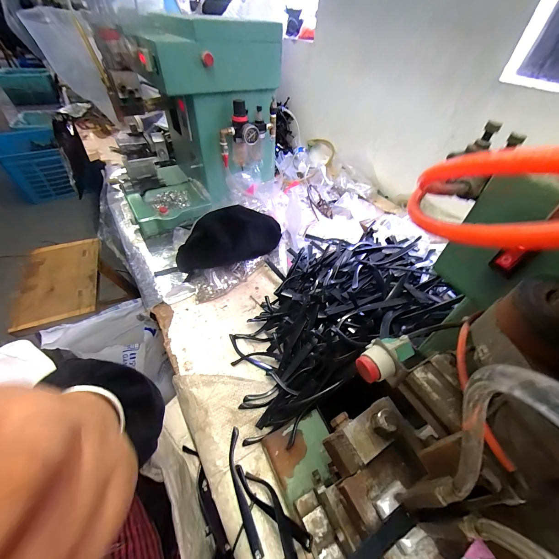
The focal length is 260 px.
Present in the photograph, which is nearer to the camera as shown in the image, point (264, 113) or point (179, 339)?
point (179, 339)

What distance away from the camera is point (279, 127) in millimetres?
1363

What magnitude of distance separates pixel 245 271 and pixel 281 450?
16.50 inches

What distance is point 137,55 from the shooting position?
2.101 ft

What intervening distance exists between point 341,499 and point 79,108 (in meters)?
2.159

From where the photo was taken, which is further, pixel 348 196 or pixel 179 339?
pixel 348 196

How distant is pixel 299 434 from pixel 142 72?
0.908 m

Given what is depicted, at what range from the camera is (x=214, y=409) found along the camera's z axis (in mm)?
413

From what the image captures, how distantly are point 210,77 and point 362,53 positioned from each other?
74.8cm

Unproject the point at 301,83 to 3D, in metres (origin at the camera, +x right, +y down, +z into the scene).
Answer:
(0.108, -0.978, 1.275)

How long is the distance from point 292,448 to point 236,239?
0.446 metres

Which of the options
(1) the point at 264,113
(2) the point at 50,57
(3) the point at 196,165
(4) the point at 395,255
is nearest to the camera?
(4) the point at 395,255

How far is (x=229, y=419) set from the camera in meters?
0.408

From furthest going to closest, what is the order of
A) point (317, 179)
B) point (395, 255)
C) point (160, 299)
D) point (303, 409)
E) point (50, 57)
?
point (50, 57) > point (317, 179) > point (160, 299) > point (395, 255) > point (303, 409)

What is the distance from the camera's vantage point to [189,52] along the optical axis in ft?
1.920

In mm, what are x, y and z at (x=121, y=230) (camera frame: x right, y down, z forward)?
(-496, -154, 803)

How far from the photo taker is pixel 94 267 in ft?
3.319

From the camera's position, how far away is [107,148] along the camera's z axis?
4.221ft

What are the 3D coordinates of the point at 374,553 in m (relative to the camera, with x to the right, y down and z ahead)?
(0.065, 0.187, 0.175)

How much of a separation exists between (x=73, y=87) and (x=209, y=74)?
1.204m

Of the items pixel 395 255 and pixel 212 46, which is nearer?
pixel 395 255

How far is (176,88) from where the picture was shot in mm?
606

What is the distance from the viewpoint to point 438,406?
0.173 m
